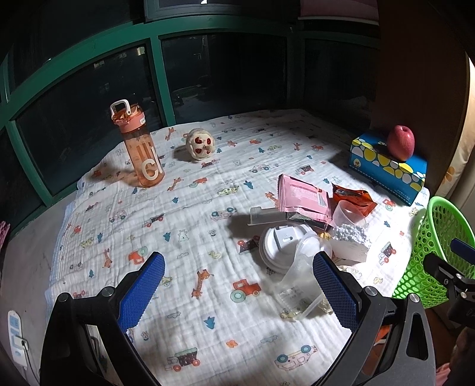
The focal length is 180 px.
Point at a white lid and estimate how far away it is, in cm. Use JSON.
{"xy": [279, 241], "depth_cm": 27.0}
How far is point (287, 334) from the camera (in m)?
0.188
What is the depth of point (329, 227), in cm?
27.5
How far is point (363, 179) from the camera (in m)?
0.398
